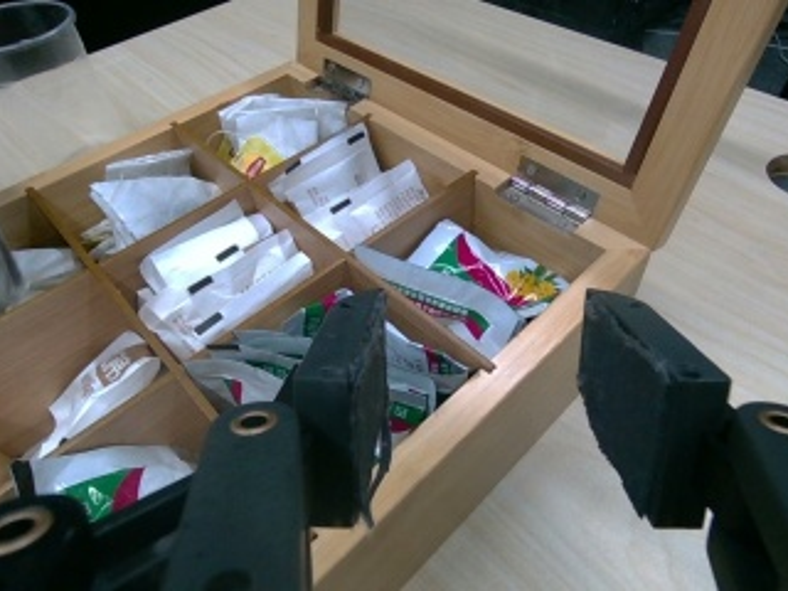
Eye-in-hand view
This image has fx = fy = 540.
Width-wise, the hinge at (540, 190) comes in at 0.7 inches.
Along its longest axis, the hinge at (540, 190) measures 1.4 inches.
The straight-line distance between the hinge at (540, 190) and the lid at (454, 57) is 3.2 inches.
